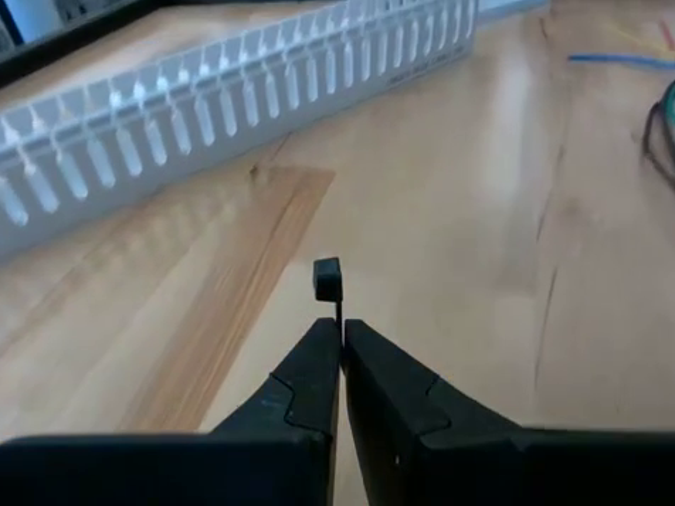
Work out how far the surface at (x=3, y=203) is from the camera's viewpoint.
Roughly 0.200 metres.

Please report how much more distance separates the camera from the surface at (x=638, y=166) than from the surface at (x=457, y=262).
Roughly 0.039 metres.

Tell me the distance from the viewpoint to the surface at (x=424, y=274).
Roughly 0.184 metres.

